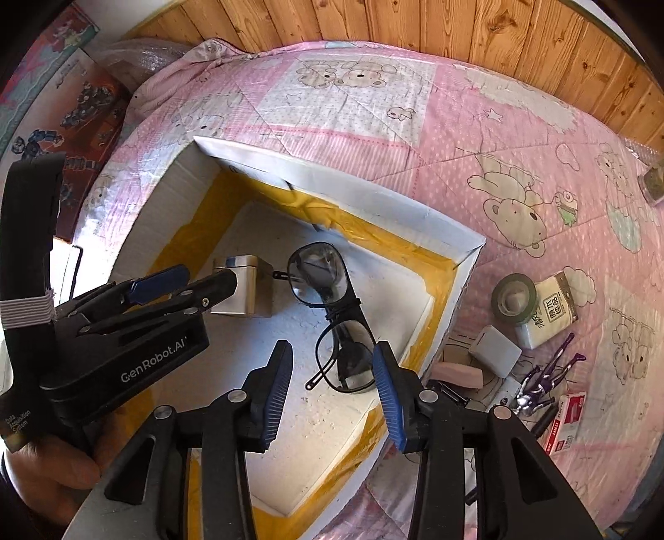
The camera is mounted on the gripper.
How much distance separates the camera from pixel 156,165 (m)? 0.343m, roughly.
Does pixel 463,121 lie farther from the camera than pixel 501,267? yes
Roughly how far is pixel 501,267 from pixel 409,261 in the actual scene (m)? About 0.112m.
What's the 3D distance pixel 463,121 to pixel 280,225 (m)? Around 0.269m.
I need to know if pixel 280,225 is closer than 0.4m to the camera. yes
